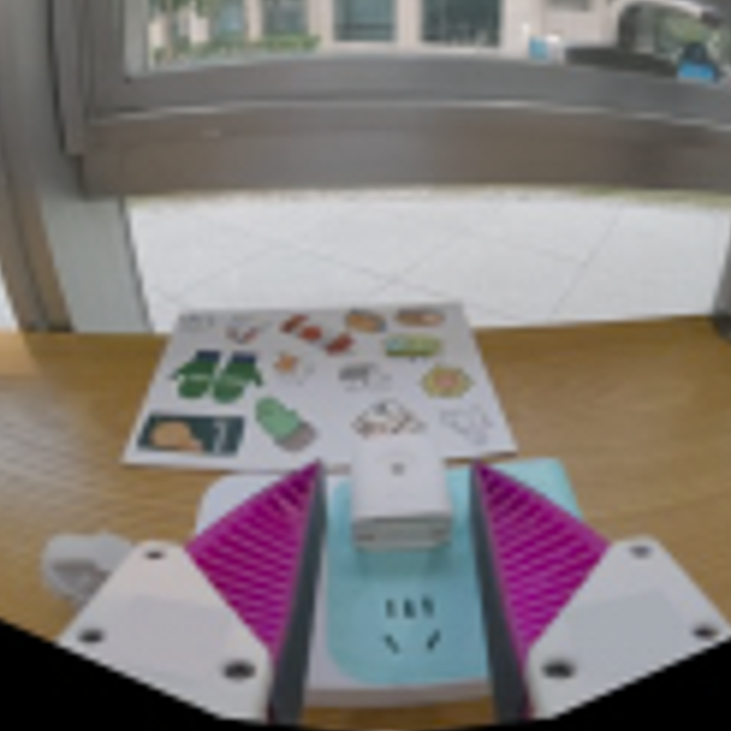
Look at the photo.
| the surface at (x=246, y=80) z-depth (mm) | 387 |
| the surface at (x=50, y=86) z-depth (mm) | 328 |
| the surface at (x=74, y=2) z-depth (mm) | 278 |
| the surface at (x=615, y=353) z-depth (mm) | 394 |
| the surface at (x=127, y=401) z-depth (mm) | 361 |
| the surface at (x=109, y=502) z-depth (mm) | 285 |
